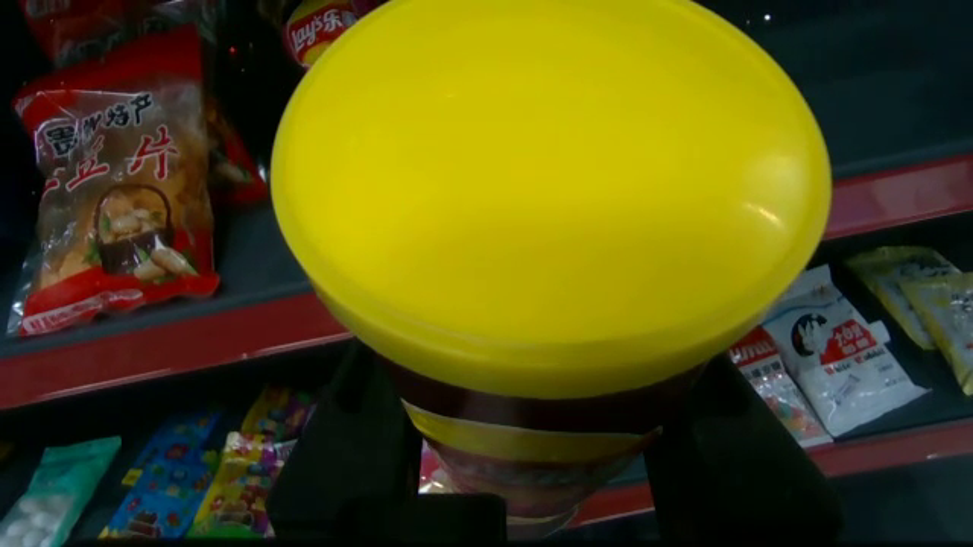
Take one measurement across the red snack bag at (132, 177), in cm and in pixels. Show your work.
Real size: about 12.5 cm
Endpoints: (45, 185), (205, 172)
Size in the image = sqrt((205 - 45)^2 + (185 - 172)^2) = 161 px
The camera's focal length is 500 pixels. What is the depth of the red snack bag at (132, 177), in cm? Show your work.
Depth = focal length * real size / size in the image = 500 * 12.5 / 161 = 38.8 cm
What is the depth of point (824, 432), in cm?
61.6
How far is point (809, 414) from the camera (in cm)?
62.3
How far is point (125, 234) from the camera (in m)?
0.369
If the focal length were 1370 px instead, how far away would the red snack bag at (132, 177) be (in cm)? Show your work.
Depth = focal length * real size / size in the image = 1370 * 12.5 / 161 = 106.4 cm
